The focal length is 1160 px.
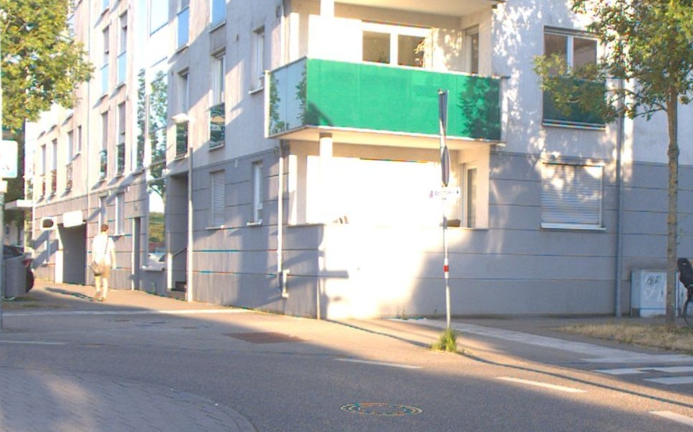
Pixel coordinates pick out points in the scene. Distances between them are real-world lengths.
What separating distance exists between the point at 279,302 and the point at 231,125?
5.19m

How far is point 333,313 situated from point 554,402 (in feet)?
34.8

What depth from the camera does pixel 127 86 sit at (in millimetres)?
37965

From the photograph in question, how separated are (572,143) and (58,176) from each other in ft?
97.0

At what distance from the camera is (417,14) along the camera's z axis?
81.9ft

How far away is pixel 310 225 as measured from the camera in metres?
24.3

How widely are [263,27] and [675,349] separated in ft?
39.5

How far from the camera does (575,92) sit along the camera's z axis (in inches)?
1004

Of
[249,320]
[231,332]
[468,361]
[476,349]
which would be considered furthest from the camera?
[249,320]

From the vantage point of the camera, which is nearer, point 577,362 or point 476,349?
point 577,362

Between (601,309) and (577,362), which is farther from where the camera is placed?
(601,309)

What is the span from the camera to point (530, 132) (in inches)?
980

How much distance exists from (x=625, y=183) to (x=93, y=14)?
80.1 ft

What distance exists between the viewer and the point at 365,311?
22952mm

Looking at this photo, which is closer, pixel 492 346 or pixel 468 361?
pixel 468 361

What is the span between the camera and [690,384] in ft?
47.2

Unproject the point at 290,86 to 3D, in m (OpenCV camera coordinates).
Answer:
(-1.09, -2.41, 22.85)

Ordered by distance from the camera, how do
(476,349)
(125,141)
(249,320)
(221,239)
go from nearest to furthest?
(476,349) → (249,320) → (221,239) → (125,141)

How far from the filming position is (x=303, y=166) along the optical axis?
79.6 ft

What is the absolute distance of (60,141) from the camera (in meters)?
49.7

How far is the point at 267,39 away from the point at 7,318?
800cm

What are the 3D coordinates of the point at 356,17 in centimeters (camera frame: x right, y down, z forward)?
(22, -400, 2482)

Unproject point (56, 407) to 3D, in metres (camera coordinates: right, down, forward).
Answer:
(-2.77, 1.75, 11.18)
